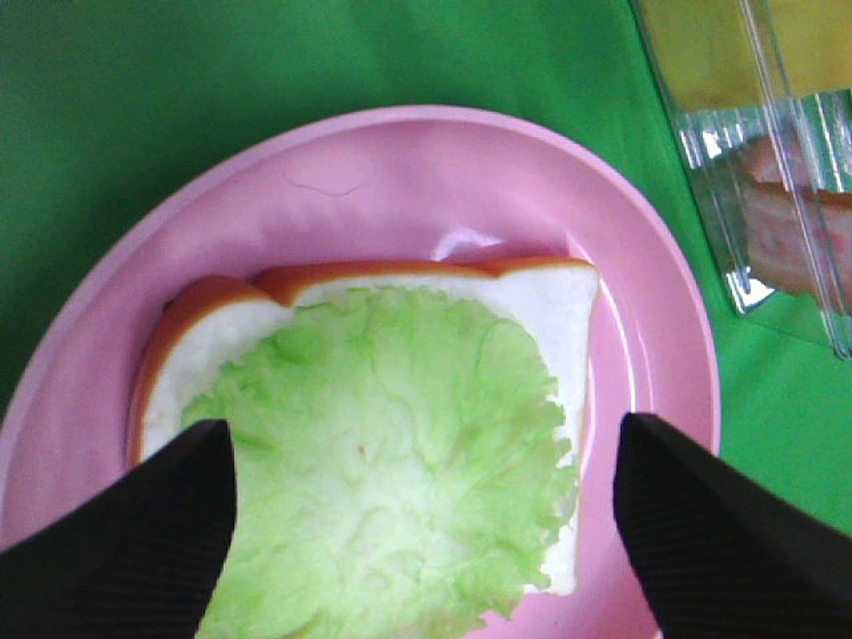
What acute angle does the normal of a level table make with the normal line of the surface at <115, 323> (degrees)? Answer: 54
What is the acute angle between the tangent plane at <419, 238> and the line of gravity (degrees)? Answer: 78
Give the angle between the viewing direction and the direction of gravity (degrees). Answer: 28
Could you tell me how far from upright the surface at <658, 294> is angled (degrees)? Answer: 39
